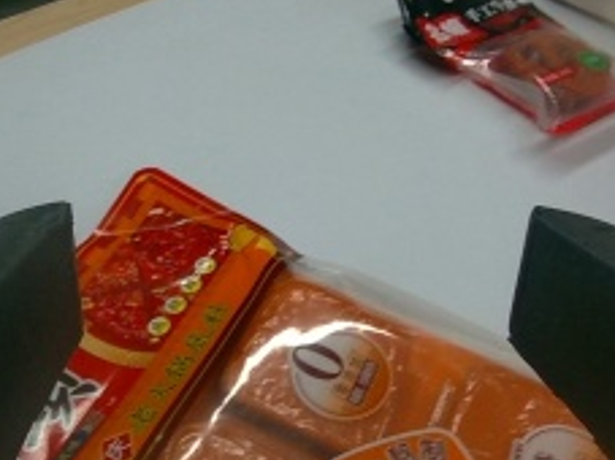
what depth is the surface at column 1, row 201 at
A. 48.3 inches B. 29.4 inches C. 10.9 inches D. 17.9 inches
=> C.
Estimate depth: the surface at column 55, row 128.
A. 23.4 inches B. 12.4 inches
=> B.
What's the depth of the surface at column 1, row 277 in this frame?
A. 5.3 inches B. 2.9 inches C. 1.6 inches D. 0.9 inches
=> B.
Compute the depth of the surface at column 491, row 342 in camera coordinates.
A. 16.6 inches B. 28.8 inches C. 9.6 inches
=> C.
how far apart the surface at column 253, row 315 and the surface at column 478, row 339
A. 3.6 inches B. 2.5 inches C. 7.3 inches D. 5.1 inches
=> A.
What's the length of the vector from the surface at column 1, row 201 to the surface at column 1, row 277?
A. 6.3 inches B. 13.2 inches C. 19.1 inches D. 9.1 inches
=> D.
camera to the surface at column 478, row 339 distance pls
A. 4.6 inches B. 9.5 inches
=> B.
